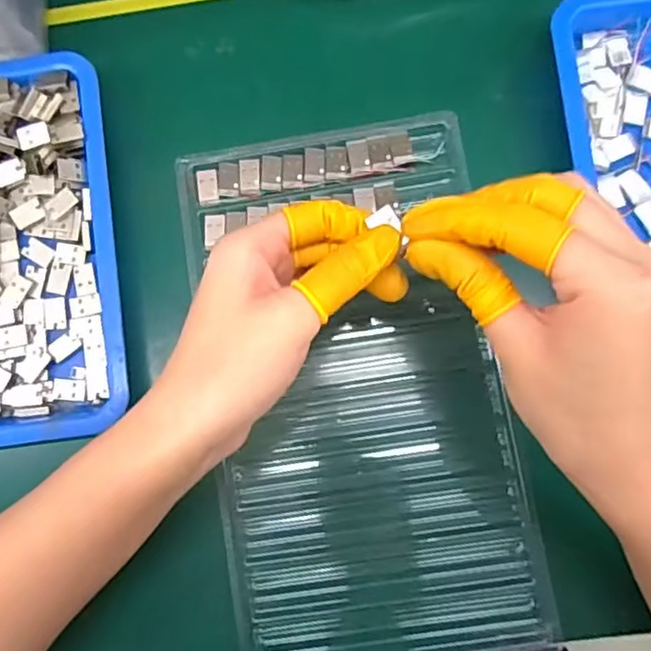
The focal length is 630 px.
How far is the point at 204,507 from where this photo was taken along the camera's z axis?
0.345 meters

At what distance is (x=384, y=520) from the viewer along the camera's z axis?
1.147 ft

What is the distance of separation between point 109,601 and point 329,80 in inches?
12.77

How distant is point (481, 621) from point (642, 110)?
292mm

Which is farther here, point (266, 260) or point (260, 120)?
point (260, 120)

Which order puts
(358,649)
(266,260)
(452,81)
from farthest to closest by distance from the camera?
(452,81)
(358,649)
(266,260)

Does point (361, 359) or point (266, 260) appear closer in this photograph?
point (266, 260)

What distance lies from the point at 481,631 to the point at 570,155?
25.5 cm

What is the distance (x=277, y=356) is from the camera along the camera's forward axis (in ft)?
0.764

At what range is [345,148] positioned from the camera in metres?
0.361

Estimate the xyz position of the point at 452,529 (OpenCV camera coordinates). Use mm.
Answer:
(68, 110, 347)

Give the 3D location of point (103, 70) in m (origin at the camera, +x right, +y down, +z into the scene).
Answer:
(-0.128, -0.146, 0.350)

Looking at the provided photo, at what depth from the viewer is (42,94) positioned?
344 millimetres

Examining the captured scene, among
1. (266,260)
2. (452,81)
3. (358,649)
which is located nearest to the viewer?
(266,260)

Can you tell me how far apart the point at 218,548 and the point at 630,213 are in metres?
0.292

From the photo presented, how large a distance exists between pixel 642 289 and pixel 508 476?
16.5 centimetres

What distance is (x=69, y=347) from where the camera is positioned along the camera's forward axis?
348 mm

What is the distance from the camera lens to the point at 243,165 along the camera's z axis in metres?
0.359

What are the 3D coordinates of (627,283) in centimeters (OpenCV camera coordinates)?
(9.5, -1.3, 20.7)

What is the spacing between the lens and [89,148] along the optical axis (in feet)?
1.124

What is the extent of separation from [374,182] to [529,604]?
23.9 centimetres

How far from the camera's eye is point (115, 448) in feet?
0.776
